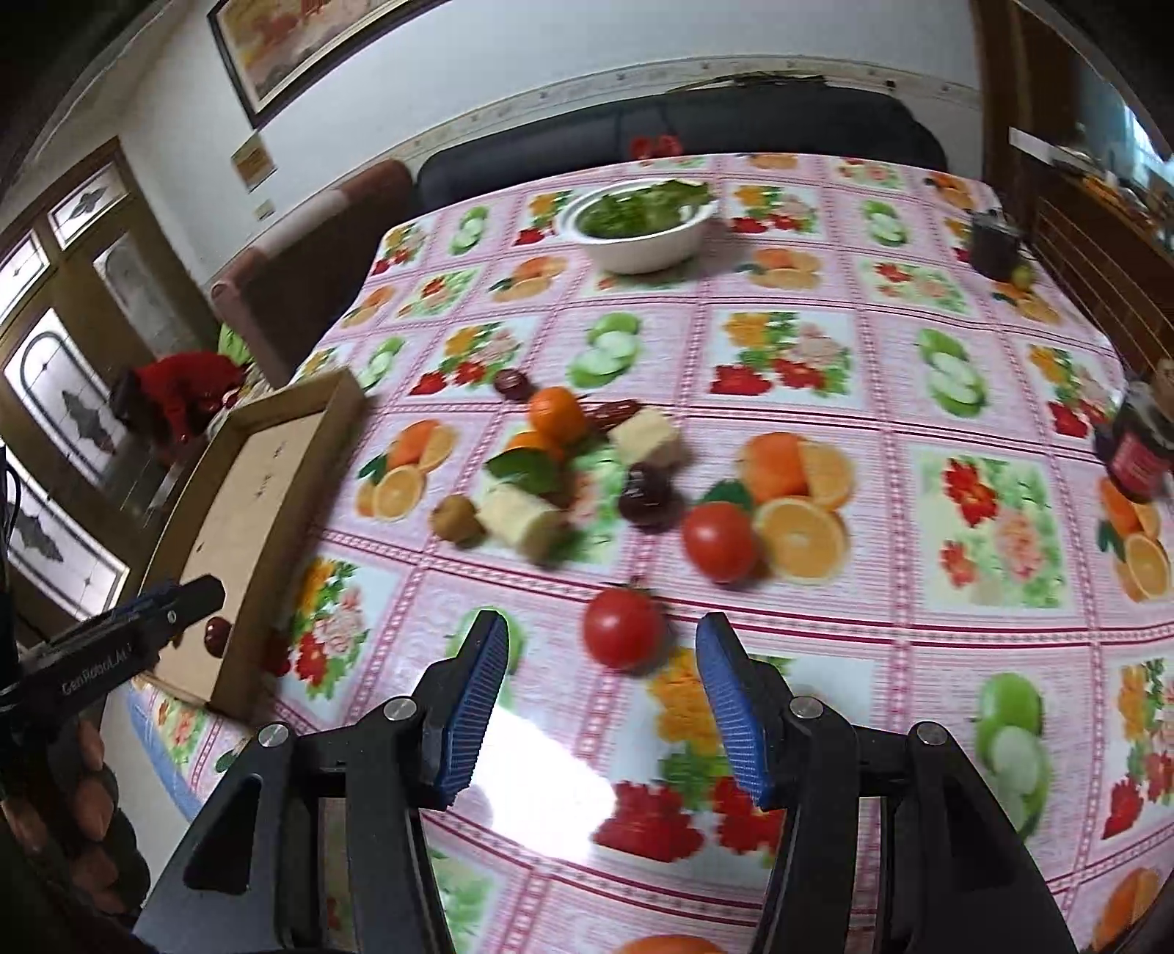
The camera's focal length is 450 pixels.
- Give your best guess for how wide the cherry tomato located at [621, 621] is. Give it in mm. Use a full sentence.
- The span of the cherry tomato located at [621, 621] from edge to edge is 32 mm.
- Judging by the image, how wide do you think the red tomato located at [719, 541] is, in mm? Use a full sentence.
- Measured across, the red tomato located at [719, 541] comes to 30 mm.
- Find the distance between the cherry tomato located at [621, 621] and the camera. Give it in mm. Use a full sentence.
- The cherry tomato located at [621, 621] lies at roughly 172 mm from the camera.
